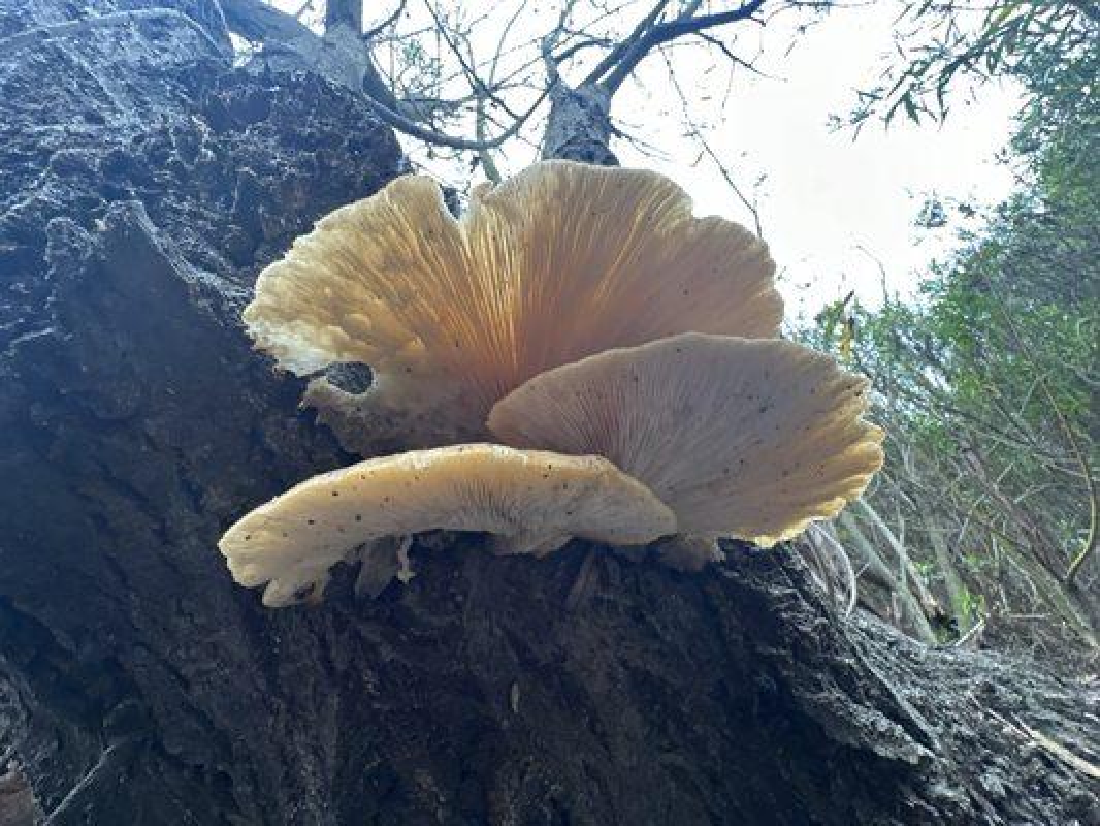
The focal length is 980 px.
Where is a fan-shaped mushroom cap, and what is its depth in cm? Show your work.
Position in the image: (500, 290)
Opposite edges: (248, 327), (764, 248)
Span in the image = sqrt((764 - 248)**2 + (327 - 248)**2) = 522 px
Physical span ~ 14.3 cm
Depth = focal length * physical span / span in the image = 980 * 14.3 / 522 = 26.8 cm
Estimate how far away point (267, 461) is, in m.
0.272
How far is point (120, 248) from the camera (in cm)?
26.0
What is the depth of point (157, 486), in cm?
26.5
